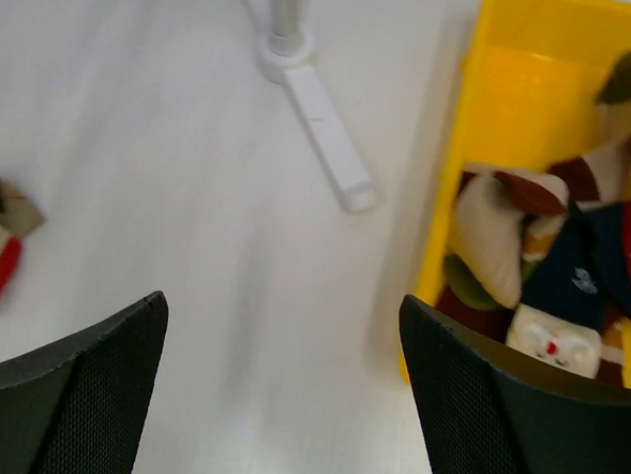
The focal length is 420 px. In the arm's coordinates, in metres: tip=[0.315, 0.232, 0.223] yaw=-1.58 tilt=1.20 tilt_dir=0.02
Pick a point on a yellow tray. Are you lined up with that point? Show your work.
Yellow tray: at (541, 57)
Spot straight below the gripper: (301, 359)
Gap right in the picture ~ 0.241 m
Gap up in the picture ~ 0.296 m
Picture right, in the arm's axes = (cos(yaw), sin(yaw)) = (cos(-1.58), sin(-1.58)) = (-0.009, -1.000)
Picture up, in the arm's axes = (-sin(yaw), cos(yaw)) = (1.000, -0.009)
Move = gap right * picture right + gap up * picture up = 0.241 * (-0.009, -1.000) + 0.296 * (1.000, -0.009) = (0.294, -0.244) m
Target = tip + move = (0.315, 0.232) + (0.294, -0.244) = (0.609, -0.012) m
Length of the move = sqrt(0.294**2 + (-0.244)**2) = 0.382 m
Lined up (within 0.02 m)? 0.382 >= 0.02, so no
